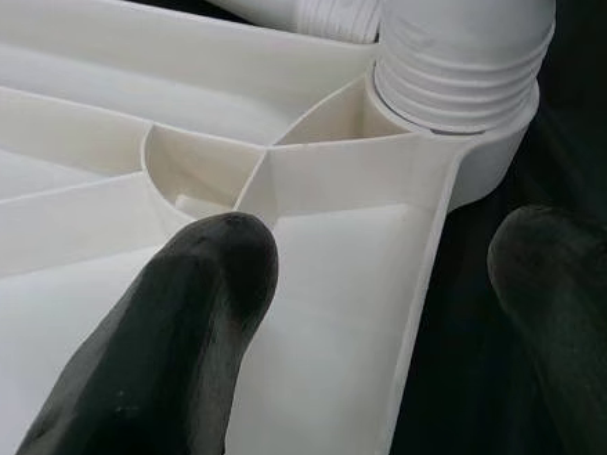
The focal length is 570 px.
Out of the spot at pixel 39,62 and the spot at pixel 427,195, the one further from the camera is the spot at pixel 39,62.
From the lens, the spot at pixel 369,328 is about 17.6 cm away.
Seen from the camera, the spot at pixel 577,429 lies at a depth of 7.3 cm.
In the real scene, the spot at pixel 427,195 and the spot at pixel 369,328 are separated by 5.2 cm, point to point.
